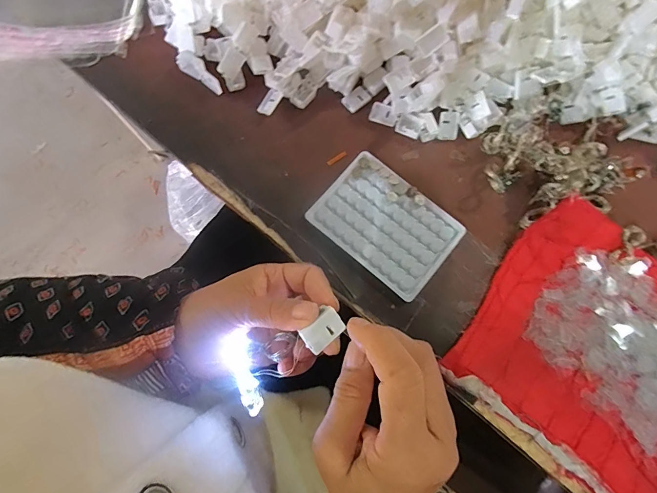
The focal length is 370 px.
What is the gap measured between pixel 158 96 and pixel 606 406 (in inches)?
20.78

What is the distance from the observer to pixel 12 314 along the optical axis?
273 mm

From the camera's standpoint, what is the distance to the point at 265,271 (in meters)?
0.28

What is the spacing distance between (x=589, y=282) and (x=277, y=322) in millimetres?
305

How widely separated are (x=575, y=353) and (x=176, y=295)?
347 millimetres

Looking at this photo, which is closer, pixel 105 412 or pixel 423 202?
pixel 105 412

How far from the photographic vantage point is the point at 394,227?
1.197ft

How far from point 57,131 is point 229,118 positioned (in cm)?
112.1

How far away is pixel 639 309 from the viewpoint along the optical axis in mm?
348

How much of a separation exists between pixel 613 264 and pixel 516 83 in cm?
20.0

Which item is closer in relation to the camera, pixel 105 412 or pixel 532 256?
pixel 105 412

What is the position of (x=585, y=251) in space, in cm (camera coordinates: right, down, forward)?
(24.8, 0.5, 35.9)

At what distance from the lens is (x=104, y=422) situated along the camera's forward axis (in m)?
0.21

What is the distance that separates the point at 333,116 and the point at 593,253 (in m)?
0.29

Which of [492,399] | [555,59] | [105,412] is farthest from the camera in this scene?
[555,59]

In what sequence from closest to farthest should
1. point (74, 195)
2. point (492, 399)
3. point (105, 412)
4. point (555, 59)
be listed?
1. point (105, 412)
2. point (492, 399)
3. point (555, 59)
4. point (74, 195)

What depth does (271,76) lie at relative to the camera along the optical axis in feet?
1.24

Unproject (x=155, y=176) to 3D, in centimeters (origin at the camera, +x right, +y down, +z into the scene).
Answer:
(-52.1, -21.1, 112.0)

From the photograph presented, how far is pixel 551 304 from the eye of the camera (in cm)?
34.9

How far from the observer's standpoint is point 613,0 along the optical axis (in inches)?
14.17

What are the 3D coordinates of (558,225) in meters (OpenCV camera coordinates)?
(0.220, -0.020, 0.355)

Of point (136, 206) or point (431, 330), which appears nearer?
point (431, 330)

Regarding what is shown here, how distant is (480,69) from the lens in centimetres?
37.1
